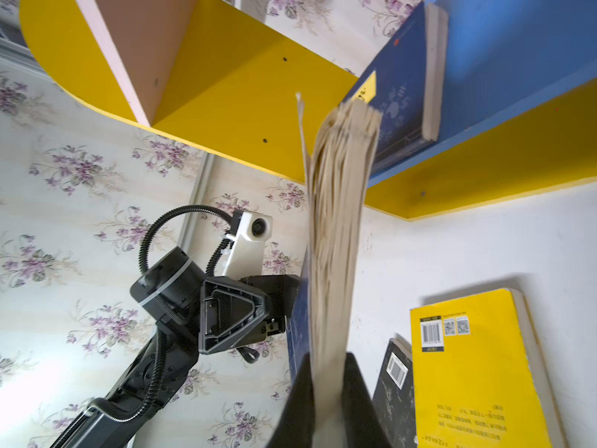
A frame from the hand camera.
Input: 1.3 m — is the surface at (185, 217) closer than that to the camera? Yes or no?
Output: Yes.
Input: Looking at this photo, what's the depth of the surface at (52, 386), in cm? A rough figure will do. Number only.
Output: 65
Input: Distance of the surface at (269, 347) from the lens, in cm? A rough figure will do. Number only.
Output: 79
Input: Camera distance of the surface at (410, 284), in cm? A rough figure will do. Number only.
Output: 39
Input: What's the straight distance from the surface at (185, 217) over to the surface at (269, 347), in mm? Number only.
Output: 440
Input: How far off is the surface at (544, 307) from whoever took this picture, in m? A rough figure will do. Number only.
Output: 0.21
